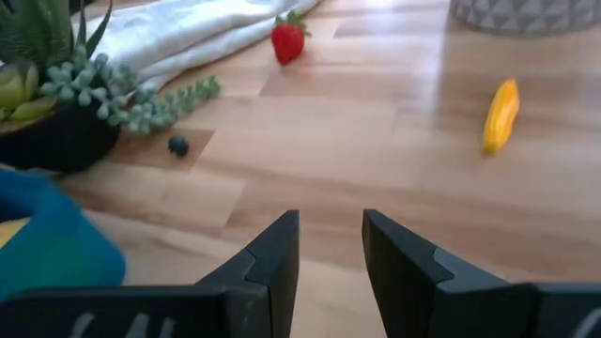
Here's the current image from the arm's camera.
If a banner gradually covered the image from the top down, which of the small dark berry at pixel (177,145) or the strawberry at pixel (288,41) would be hidden first? Answer: The strawberry.
With only leftward moves allowed in the camera's view, which of the strawberry at pixel (288,41) or the plant at pixel (55,104) should be moved to close the gap between them? Answer: The strawberry.
If this photo were printed on thin paper and viewed through the back against a light, would the small dark berry at pixel (177,145) appear to the left or right of the strawberry at pixel (288,41)? Answer: Right.
If a printer prints this photo starting from its top edge, which of the small dark berry at pixel (177,145) or the strawberry at pixel (288,41) gets printed first? Answer: The strawberry.
Is the small dark berry at pixel (177,145) closest to the left or right edge of the photo? Answer: Left.
